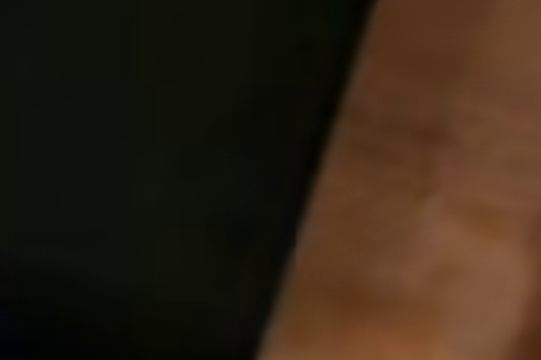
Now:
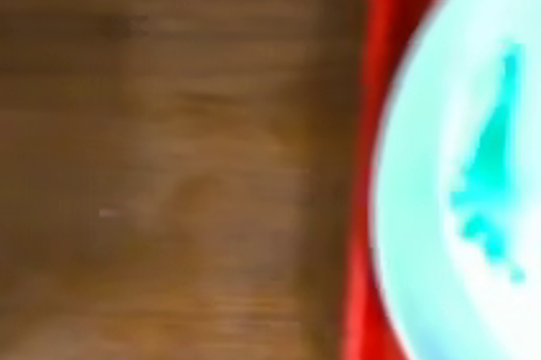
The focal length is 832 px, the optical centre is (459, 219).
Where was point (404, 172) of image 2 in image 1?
out of view
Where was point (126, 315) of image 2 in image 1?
[368, 355]
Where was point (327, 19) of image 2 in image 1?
out of view
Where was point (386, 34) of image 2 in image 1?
out of view
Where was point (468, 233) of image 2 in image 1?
out of view
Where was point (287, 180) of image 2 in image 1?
[525, 284]
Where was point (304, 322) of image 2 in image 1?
out of view
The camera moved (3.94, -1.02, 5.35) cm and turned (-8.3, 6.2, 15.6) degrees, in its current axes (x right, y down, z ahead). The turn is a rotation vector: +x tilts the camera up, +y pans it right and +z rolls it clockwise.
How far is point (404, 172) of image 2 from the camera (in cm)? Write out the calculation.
Match in image 1: out of view, so can't triangulate
Estimated depth ≈ 22.3 cm
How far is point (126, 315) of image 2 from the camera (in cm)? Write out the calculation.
Match in image 1: (368, 355)
Lens distortion: small
With the camera's turn undone = (368, 355) rotated by (8.3, -6.2, -15.6) degrees = (302, 267)
Disparity in x = 302 - 126 = 176 px
Pixels from centre = 302 - 459 = -157 px
Depth = (focal length * move right - pixels from centre * move ahead) / disparity = (832 * 3.94 - (-157) * 5.35) / 176 = (3278.08 - (-839.95)) / 176 = 4118.03 / 176 = 23.4 cm
